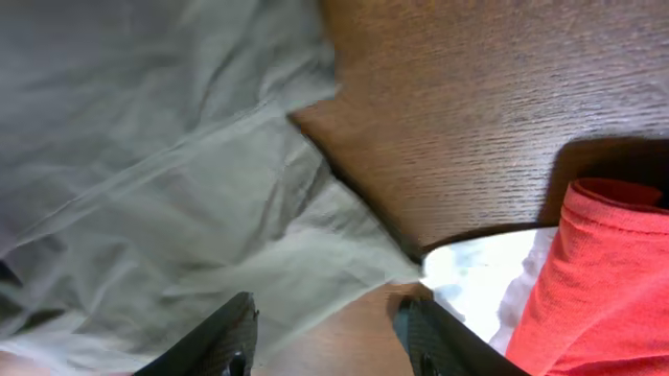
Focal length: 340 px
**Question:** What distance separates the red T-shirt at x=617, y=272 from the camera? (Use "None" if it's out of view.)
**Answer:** 13.6 centimeters

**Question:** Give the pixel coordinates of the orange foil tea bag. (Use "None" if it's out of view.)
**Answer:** None

